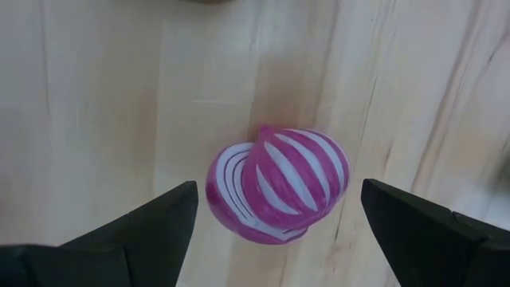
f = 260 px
Question: Please check if the purple-and-white striped onion's width goes beyond 1 inch.
Answer: yep

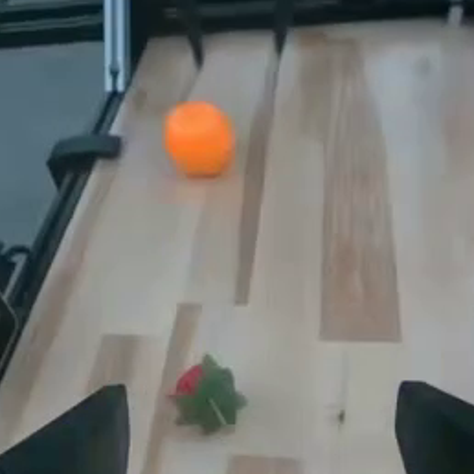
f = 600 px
Question: Please check if the strawberry's width goes beyond 0.6 inches.
Answer: yep

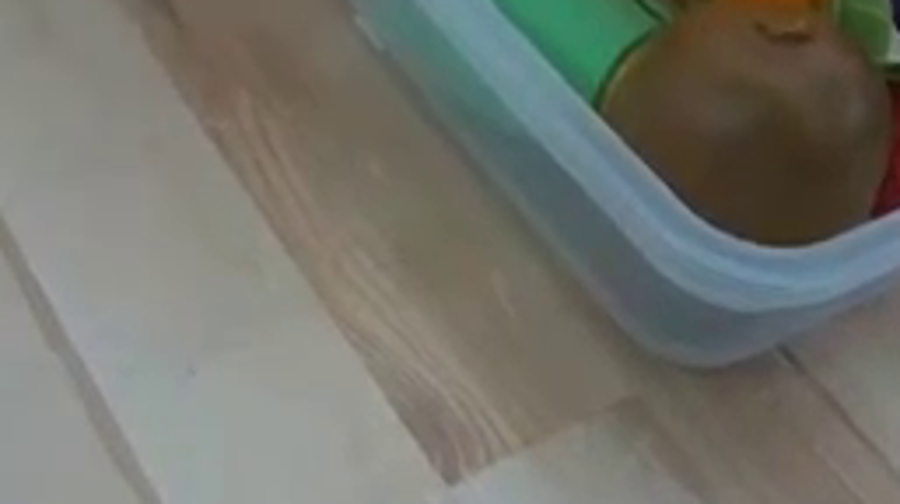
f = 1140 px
Question: Please check if the fuzzy brown kiwi's width goes beyond 4 inches.
Answer: nope

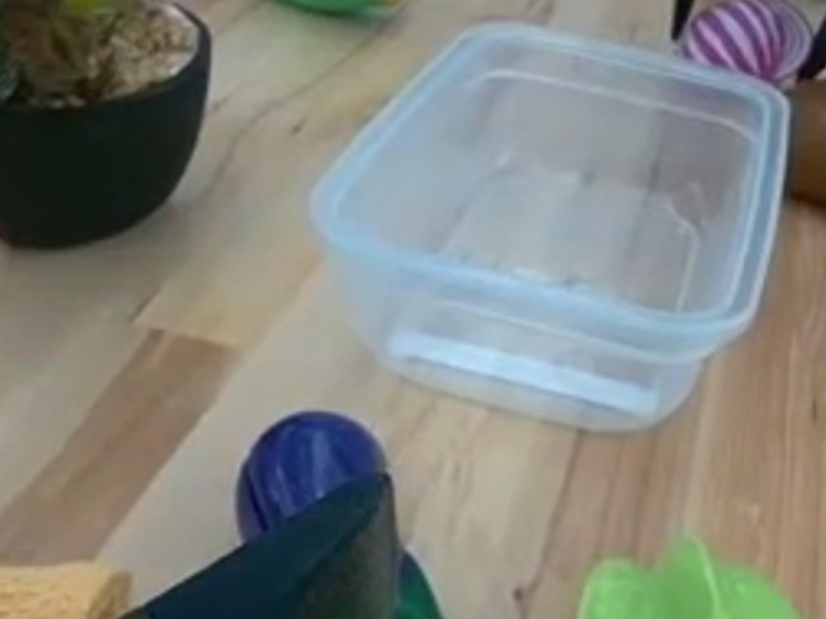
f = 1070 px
Question: Please check if the tupperware's width goes beyond 7 inches.
Answer: nope

